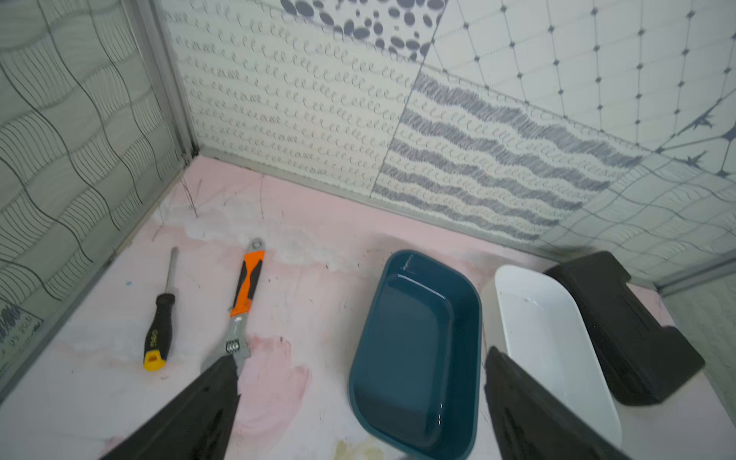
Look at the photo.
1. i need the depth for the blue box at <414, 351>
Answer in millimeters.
400
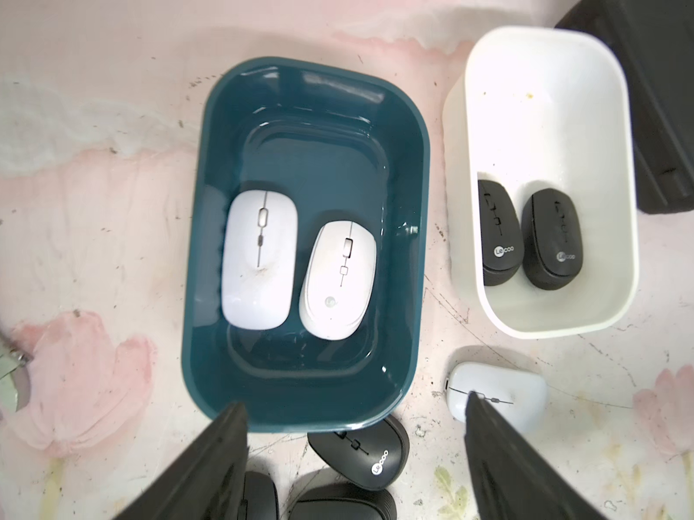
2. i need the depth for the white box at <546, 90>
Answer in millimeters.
301
